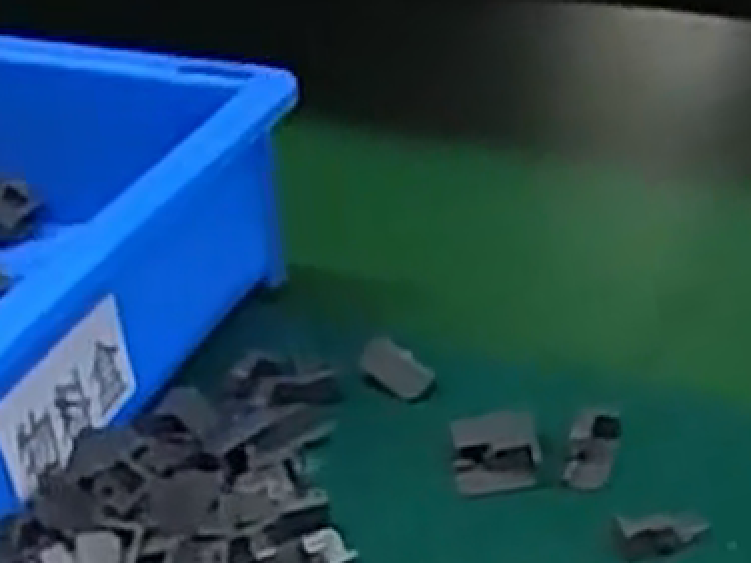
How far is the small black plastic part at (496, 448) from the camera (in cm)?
39.4
